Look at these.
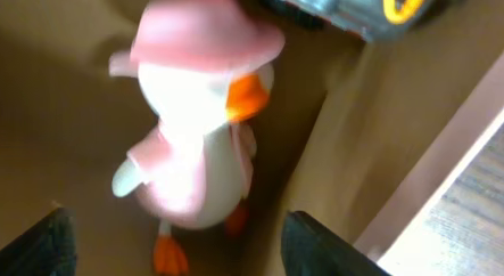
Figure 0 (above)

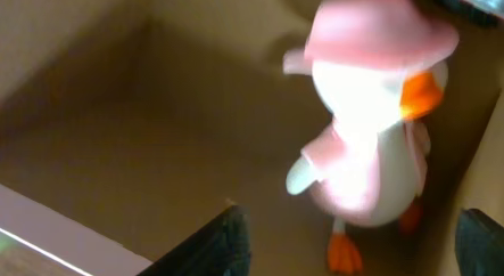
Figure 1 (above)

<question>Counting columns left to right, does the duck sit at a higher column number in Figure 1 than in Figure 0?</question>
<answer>Yes</answer>
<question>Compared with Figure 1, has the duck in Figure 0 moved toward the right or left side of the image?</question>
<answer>Left</answer>
